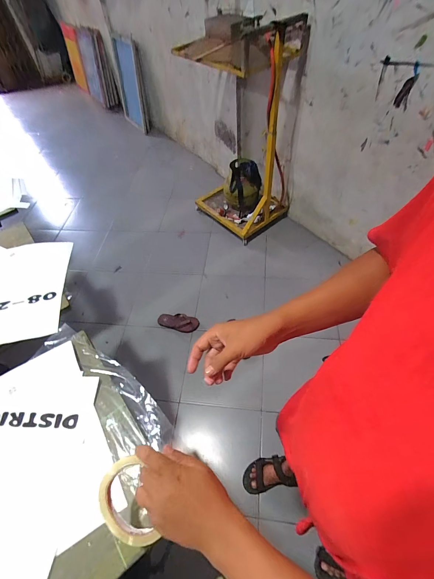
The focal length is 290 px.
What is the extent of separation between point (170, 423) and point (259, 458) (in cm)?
41.9

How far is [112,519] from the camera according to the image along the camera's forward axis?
364mm

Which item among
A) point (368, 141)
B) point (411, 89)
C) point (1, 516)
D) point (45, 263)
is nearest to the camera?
point (1, 516)

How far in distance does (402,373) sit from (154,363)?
1.522 m

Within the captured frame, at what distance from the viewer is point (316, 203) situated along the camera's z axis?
181.7 cm

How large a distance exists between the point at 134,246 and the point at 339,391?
6.093 feet

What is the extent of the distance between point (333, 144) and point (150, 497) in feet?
5.264

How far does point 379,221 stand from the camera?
1727mm

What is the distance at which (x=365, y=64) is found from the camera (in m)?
1.139

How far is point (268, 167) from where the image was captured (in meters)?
1.686

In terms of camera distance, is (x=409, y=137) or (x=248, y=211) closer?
(x=409, y=137)

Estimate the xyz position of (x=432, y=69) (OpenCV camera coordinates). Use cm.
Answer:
(74.5, -75.9, 100.0)

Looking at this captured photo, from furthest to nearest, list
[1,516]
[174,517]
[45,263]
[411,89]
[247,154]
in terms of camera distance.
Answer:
[247,154]
[411,89]
[45,263]
[1,516]
[174,517]

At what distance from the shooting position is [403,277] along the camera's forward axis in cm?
26.7

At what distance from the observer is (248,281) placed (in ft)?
5.806

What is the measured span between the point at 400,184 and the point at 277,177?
68.4cm

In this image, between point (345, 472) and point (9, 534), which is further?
point (9, 534)

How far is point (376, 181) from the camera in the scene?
1.571 metres

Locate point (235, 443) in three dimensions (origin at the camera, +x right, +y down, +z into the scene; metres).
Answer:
(0.083, 0.690, 1.294)

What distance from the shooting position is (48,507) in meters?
0.442

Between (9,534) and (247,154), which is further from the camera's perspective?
(247,154)

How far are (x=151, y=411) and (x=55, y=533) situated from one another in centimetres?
20.6

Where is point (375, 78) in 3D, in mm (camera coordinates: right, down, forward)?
(640, -852, 1169)
